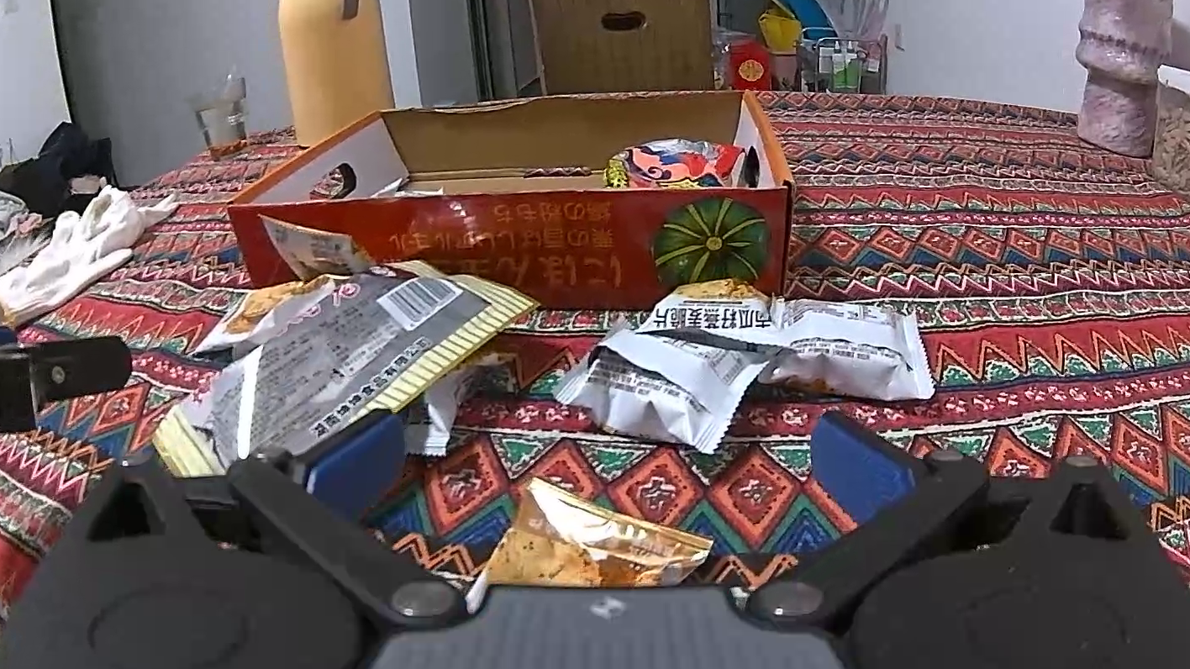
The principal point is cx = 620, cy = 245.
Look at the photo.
Question: What would the coordinates of the white snack packet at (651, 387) be in the camera's reference frame (x right, y down, z forward), in mm?
Answer: (15, 44, 229)

Question: Please state where the tall yellow thermos jug is relative to the camera as three numbers (x, y, z) in mm, using axes x right, y down, z forward.
Answer: (-333, -299, 647)

